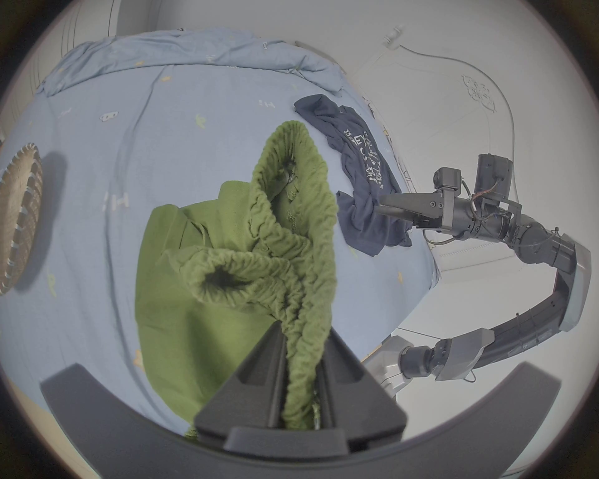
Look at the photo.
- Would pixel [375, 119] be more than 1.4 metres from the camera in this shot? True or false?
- False
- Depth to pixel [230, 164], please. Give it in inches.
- About 10.9 inches
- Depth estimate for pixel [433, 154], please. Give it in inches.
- About 22.0 inches
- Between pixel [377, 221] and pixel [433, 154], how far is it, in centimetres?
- About 55.0 centimetres
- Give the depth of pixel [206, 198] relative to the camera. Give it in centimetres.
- About 24.2 centimetres
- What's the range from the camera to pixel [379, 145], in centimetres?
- About 63.5 centimetres
